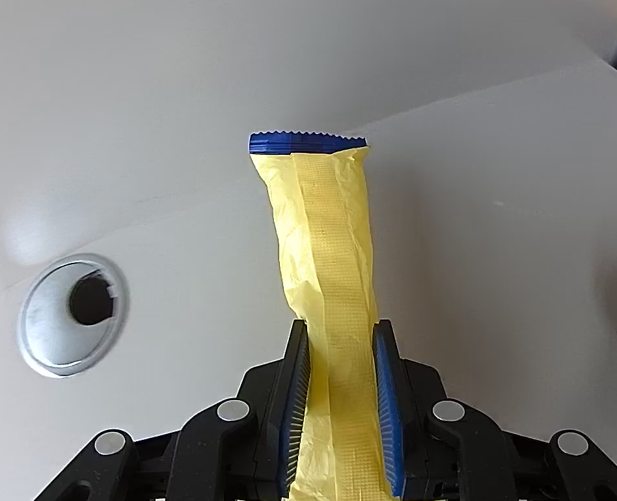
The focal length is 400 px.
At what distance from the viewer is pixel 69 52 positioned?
0.395 feet

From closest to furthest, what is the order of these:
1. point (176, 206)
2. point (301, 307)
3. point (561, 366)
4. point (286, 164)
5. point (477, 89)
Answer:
point (301, 307), point (286, 164), point (561, 366), point (176, 206), point (477, 89)

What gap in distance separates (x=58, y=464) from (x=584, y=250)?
28.4cm

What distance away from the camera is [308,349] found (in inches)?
4.15

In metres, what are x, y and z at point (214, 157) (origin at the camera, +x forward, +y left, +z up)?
(0.202, 0.049, 0.048)

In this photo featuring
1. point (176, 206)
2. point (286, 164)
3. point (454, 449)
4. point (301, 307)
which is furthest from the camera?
point (176, 206)

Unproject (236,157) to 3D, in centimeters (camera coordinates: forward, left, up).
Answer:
(21.1, 3.9, 5.0)

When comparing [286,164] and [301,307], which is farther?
[286,164]

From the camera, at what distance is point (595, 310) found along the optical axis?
168 mm

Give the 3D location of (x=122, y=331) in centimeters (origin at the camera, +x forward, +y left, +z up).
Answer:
(16.2, 8.3, -3.6)

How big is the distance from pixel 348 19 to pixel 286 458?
19.0 centimetres

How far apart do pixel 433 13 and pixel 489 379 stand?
20.0cm

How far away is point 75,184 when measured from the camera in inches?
6.47

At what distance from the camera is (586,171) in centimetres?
23.0

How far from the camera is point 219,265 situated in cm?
18.3

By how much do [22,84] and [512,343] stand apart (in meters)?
0.233

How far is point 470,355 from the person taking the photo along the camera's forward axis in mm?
157

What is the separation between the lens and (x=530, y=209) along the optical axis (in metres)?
0.207

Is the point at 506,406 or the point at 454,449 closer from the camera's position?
the point at 454,449

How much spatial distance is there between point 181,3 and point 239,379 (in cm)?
15.1

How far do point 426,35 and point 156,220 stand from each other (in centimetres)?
18.7

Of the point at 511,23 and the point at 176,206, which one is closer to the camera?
the point at 176,206

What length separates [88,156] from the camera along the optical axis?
15.9 cm
